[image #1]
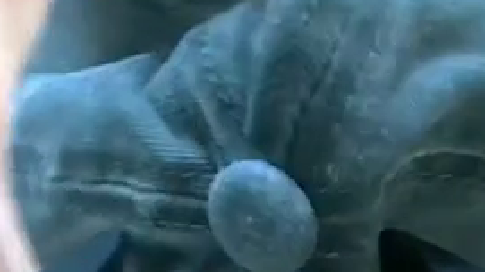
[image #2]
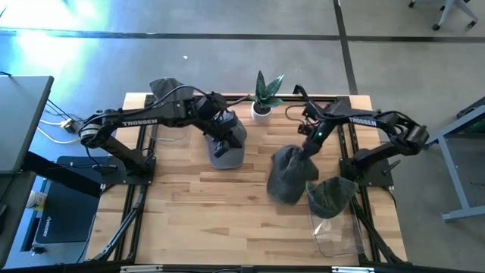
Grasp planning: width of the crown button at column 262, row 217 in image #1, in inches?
0.8 inches

